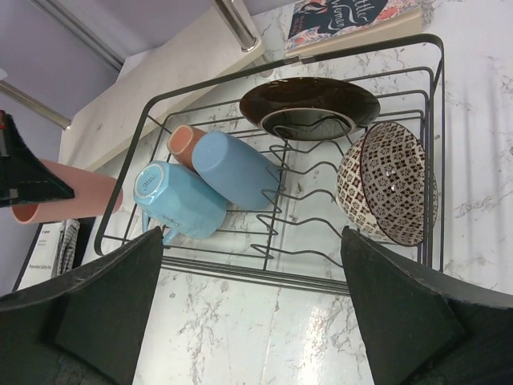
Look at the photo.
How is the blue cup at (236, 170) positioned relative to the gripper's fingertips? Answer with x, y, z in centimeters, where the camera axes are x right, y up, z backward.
(-2.0, 4.6, -20.6)

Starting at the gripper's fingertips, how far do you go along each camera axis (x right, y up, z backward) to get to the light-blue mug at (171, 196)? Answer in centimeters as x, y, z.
(-9.6, 1.7, -21.9)

